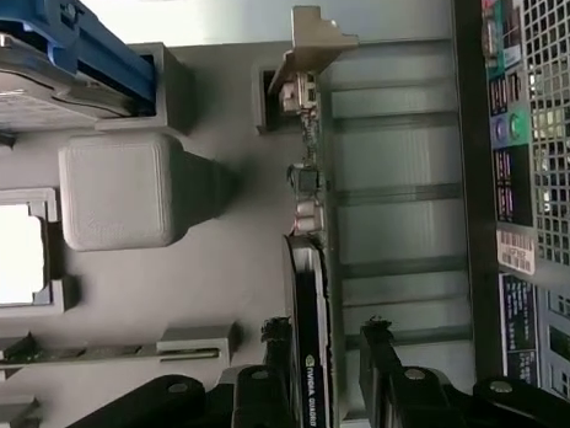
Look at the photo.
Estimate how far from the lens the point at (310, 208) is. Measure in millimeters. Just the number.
190
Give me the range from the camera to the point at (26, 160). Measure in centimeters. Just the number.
25.9
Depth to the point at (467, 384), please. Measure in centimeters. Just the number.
26.8
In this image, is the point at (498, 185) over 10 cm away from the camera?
Yes
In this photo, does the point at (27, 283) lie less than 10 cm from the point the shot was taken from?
No
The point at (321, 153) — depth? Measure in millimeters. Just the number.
190
